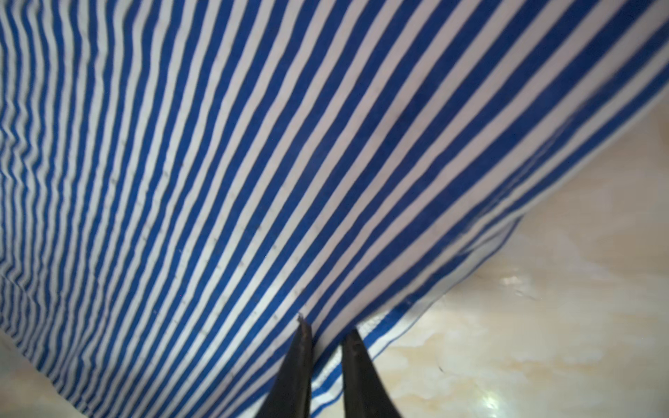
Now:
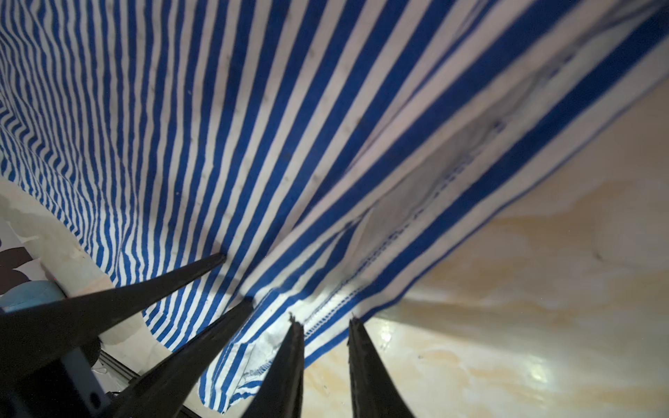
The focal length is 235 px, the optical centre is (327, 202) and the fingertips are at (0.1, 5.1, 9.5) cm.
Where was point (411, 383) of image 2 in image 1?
out of view
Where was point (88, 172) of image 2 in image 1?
[51, 282]
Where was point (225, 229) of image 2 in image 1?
[200, 342]
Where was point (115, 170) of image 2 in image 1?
[87, 284]
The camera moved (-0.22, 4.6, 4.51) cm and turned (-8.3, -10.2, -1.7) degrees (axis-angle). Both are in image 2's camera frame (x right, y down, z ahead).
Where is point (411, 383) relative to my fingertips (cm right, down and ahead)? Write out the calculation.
Match in image 1: out of view, so can't triangulate
Depth: about 10.6 cm
Right of the camera: about 3.8 cm
Down from the camera: about 7.6 cm
From the fingertips = (right, down, depth) - fingertips = (3.8, 7.6, 10.6) - (0.1, 5.1, 9.5) = (3.7, 2.5, 1.1) cm
Is that point where the fingertips would close? no
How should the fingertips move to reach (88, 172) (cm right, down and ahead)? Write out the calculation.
Match in image 1: (51, 282)
Lens distortion: small, but non-square pixels can throw off triangulation
Depth: about 17.4 cm
Right of the camera: about -17.8 cm
Down from the camera: about -2.1 cm
From the fingertips = (right, down, depth) - fingertips = (-17.8, -2.1, 17.4) - (0.1, 5.1, 9.5) = (-17.9, -7.2, 7.9) cm
Is that point where the fingertips would close? no
